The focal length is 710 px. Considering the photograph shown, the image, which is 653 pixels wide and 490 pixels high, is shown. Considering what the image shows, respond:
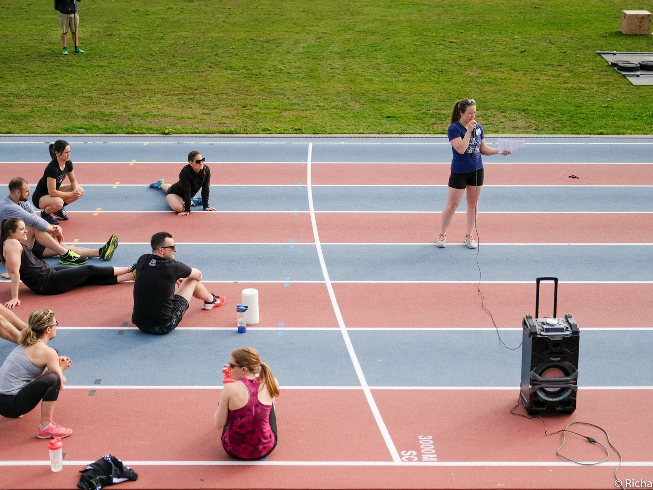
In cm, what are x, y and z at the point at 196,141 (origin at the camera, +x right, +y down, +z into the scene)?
(-283, -226, 1560)

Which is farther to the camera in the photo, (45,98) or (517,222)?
(45,98)

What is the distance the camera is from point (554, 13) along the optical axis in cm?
2469

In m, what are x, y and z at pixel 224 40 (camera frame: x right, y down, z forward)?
(-3.25, -6.49, 22.73)

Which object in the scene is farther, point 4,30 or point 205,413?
point 4,30

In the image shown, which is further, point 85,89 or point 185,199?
point 85,89

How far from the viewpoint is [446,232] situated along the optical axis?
429 inches

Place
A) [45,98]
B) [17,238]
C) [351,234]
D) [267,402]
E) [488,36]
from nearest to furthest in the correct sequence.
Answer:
[267,402] → [17,238] → [351,234] → [45,98] → [488,36]

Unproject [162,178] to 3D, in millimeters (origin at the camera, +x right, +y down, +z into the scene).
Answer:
(-3094, -1254, 13508)

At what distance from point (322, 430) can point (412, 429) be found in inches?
33.2

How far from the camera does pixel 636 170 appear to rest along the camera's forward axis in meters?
13.7

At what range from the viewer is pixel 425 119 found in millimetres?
16673

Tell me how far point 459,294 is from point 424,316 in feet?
2.55

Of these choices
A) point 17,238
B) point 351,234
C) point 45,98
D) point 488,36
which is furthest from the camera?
point 488,36

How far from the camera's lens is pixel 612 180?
13.1m

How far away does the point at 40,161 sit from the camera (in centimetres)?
1446

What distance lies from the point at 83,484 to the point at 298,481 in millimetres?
1750

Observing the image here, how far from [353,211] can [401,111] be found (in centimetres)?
603

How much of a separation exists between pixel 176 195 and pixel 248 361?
21.5 feet

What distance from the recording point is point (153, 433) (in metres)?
6.62

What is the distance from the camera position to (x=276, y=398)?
712cm

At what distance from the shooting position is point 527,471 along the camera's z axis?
6.05 meters

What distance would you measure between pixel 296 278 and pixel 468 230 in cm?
273
